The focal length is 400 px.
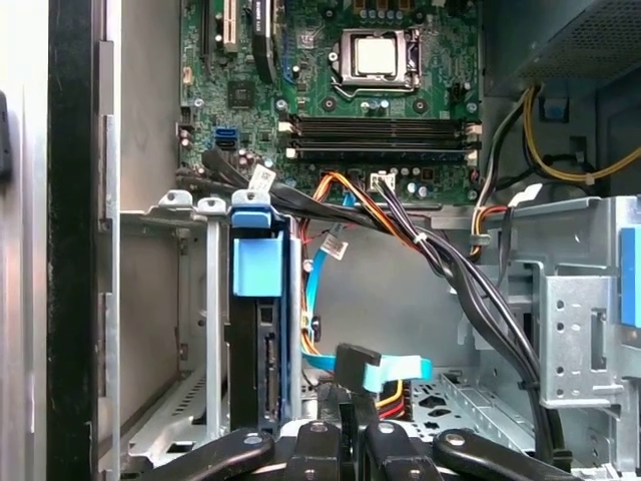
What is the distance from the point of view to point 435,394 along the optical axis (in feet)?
1.004

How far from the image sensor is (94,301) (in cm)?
16.3

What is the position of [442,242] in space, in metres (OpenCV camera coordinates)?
(0.084, -0.002, 0.274)

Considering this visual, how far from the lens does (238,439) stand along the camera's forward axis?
10.5cm

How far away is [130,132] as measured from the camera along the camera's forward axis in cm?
23.2

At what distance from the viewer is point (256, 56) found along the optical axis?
25.8 centimetres

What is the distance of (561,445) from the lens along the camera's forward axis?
197mm

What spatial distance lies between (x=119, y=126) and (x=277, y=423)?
15.1 centimetres

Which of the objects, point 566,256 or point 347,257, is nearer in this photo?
point 566,256

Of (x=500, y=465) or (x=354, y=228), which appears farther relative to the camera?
(x=354, y=228)

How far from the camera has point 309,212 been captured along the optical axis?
266 millimetres

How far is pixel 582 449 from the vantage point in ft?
0.668

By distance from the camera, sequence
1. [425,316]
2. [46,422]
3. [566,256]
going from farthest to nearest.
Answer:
[425,316]
[566,256]
[46,422]

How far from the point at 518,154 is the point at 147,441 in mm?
338

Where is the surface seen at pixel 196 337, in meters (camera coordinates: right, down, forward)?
(-0.104, 0.077, 0.330)

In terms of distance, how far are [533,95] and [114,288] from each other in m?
0.328

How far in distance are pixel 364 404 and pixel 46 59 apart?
188 mm

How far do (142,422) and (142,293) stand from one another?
0.253ft

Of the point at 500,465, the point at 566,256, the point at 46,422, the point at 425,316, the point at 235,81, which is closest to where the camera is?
the point at 500,465

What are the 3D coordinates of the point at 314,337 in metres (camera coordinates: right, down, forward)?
(-0.004, 0.070, 0.301)

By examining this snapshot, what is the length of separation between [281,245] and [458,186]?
201 mm

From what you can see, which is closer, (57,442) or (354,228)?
(57,442)

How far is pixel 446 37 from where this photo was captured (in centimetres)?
32.6
